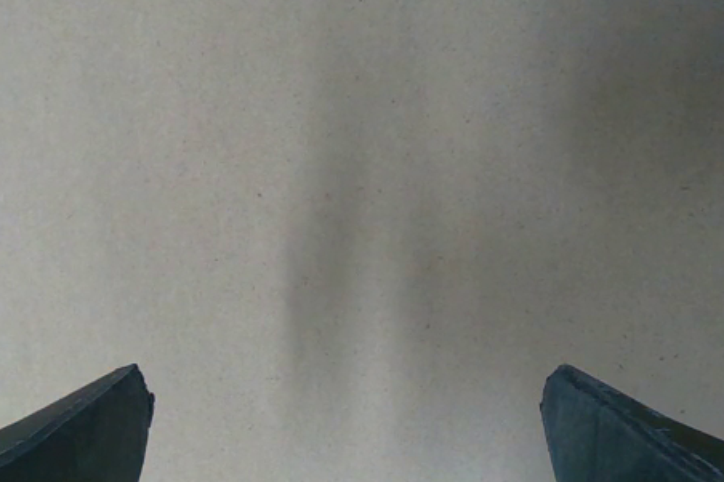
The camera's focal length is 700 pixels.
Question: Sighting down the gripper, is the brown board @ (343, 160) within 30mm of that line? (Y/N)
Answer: Y

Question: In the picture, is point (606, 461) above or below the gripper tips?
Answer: below

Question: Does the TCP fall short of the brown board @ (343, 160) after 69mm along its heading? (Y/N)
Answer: Y

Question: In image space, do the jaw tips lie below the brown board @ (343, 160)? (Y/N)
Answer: Y

